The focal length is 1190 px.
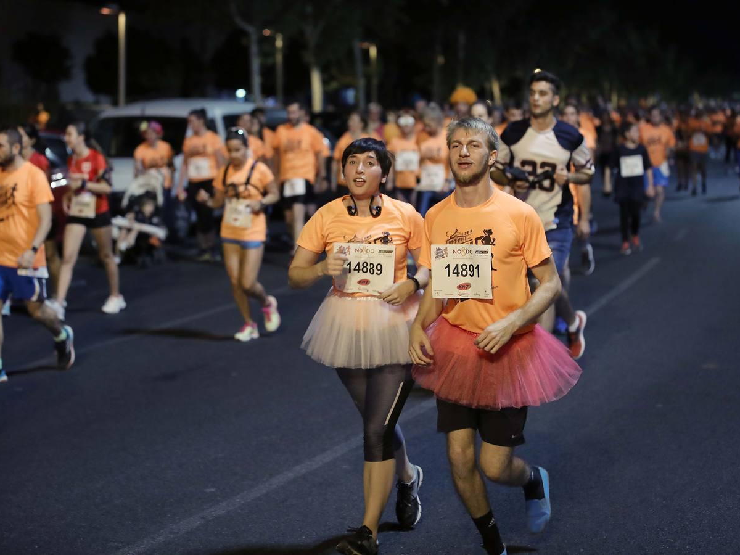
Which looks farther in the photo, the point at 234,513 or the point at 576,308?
the point at 576,308

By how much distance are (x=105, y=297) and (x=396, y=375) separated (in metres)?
8.38

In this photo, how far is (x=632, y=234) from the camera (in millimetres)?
16582

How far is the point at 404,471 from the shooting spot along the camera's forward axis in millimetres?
5495

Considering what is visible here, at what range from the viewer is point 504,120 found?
1892 centimetres

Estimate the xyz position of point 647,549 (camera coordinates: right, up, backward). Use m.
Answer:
(1.20, -1.18, -5.16)

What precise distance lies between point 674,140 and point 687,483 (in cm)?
1671

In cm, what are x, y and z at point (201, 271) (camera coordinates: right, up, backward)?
(-214, 7, -1504)

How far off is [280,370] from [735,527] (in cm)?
439

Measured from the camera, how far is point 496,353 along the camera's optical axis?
15.6 feet

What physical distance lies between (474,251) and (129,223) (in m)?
11.1

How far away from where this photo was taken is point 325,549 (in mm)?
5224

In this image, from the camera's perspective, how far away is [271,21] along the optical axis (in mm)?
48200

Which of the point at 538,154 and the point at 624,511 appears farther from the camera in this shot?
the point at 538,154

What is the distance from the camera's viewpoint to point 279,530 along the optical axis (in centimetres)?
546

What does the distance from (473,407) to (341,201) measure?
1219 millimetres

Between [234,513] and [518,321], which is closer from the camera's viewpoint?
[518,321]

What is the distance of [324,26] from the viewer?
54695 millimetres

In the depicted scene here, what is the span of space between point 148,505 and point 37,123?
30142 millimetres

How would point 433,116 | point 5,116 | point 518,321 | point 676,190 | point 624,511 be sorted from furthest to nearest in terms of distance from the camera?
1. point 5,116
2. point 676,190
3. point 433,116
4. point 624,511
5. point 518,321

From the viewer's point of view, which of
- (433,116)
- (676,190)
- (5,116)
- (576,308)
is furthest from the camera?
(5,116)

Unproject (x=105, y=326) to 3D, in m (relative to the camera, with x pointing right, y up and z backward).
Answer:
(-2.50, -0.46, -11.21)

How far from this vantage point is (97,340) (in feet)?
34.5
